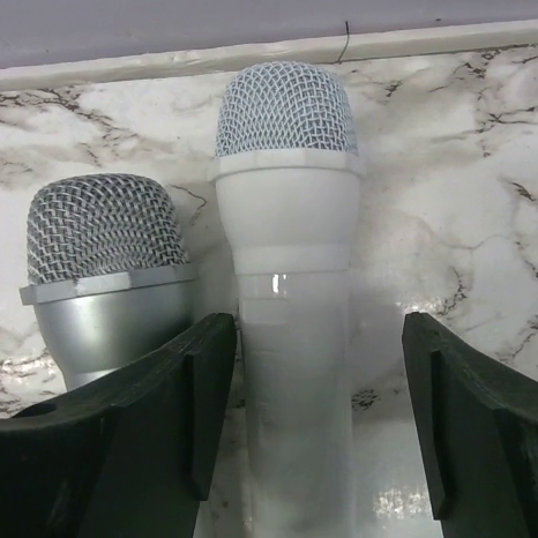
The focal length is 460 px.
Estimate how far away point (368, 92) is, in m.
0.174
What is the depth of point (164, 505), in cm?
8.8
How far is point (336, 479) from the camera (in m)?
0.140
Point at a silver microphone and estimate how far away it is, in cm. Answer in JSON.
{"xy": [110, 273], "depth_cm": 12.1}
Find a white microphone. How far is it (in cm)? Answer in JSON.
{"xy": [286, 171], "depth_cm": 12.4}
